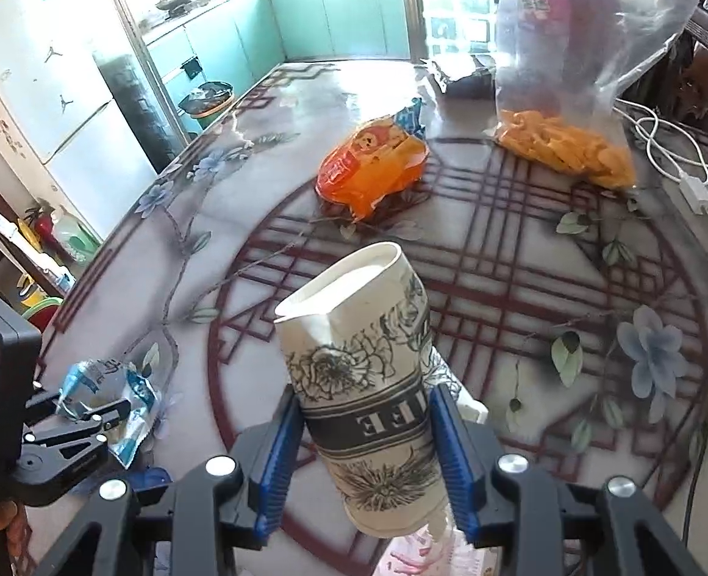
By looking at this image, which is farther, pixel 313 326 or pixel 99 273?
pixel 99 273

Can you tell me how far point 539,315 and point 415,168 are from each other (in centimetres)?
17.3

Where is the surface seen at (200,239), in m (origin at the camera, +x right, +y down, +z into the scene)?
(-0.162, -0.052, 0.371)

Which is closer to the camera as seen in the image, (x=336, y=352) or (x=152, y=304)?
(x=336, y=352)

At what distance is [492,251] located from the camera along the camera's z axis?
0.296 metres

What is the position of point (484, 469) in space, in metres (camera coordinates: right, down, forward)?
(0.030, 0.042, 0.076)

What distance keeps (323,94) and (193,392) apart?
455 millimetres

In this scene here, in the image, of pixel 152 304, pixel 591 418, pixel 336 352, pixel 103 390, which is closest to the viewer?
pixel 336 352

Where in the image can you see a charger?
[687,185]

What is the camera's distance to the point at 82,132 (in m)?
1.278

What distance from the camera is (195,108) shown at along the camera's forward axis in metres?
1.735

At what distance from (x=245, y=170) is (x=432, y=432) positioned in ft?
1.325

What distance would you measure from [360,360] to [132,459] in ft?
0.783

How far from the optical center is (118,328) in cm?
32.3

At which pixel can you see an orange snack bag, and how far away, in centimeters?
(366, 170), 32.2 centimeters

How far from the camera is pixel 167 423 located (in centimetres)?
25.7

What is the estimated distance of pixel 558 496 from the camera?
0.209 ft

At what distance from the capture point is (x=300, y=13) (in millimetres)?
2165

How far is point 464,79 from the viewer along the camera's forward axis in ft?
1.392

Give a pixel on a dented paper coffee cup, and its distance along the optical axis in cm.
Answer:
(364, 379), 10.4 cm
